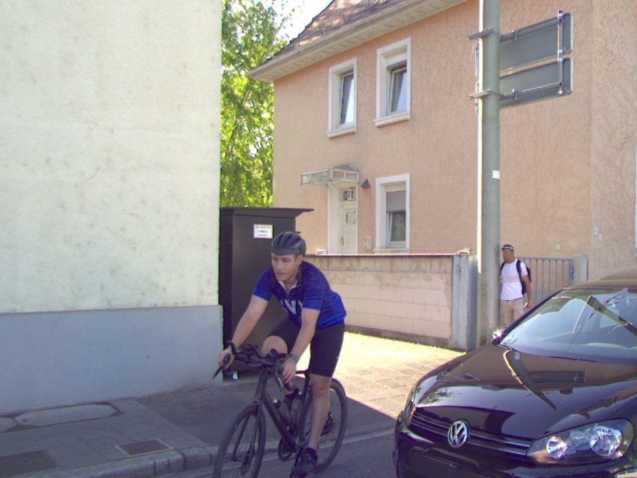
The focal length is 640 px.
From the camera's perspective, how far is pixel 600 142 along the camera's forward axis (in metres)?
11.8

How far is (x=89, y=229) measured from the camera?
656cm

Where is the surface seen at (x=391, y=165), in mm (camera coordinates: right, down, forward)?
(1912, -1805, 16453)

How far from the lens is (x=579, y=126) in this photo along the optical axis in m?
12.0

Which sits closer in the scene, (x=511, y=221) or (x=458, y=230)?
(x=511, y=221)

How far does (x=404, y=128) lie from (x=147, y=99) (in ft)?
32.9

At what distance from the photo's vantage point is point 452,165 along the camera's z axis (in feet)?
48.2

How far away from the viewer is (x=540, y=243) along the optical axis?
41.4 feet

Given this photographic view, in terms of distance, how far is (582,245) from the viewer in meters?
11.9

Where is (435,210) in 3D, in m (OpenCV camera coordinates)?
(2.81, -0.64, 15.12)

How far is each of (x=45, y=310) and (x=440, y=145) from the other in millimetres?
10665

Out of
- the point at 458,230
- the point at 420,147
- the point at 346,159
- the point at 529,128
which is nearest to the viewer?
the point at 529,128

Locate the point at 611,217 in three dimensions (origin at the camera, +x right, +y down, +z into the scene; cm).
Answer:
(574, -41, 1207)

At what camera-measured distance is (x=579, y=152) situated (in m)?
11.9

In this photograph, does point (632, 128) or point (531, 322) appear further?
point (632, 128)

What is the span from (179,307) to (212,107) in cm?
218

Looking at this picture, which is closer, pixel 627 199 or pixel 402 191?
pixel 627 199

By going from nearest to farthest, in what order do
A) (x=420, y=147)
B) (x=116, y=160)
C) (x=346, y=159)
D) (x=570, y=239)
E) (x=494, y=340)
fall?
1. (x=494, y=340)
2. (x=116, y=160)
3. (x=570, y=239)
4. (x=420, y=147)
5. (x=346, y=159)

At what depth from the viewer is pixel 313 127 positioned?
63.8 ft

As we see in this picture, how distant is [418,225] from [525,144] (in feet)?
11.6

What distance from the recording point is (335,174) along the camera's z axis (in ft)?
56.6

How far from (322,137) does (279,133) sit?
2404 millimetres

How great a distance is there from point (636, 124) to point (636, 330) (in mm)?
9151
